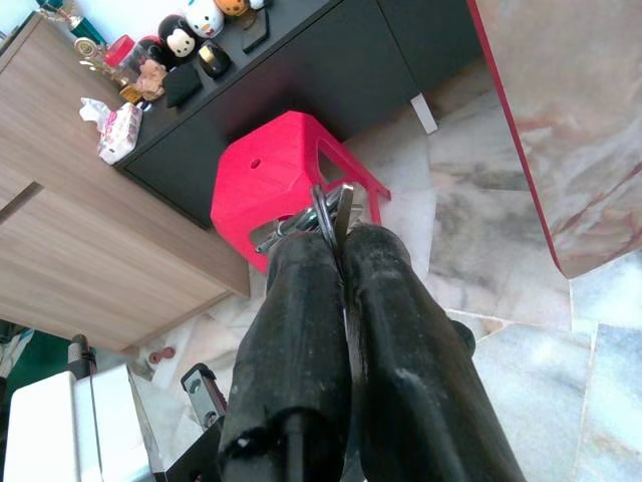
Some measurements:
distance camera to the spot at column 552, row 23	342 mm.
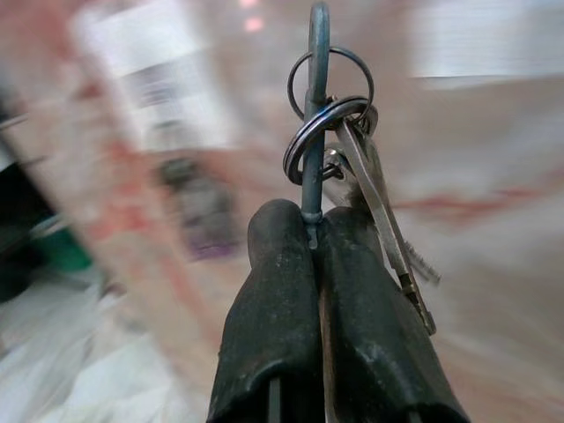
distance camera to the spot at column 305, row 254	75 mm.
